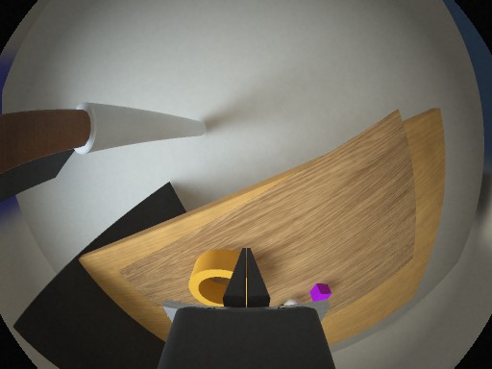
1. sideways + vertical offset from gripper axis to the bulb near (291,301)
93 millimeters right; 222 millimeters down
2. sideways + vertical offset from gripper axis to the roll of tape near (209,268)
52 millimeters left; 88 millimeters down
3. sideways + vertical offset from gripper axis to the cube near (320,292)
146 millimeters right; 190 millimeters down
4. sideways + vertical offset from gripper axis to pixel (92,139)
244 millimeters left; 104 millimeters up
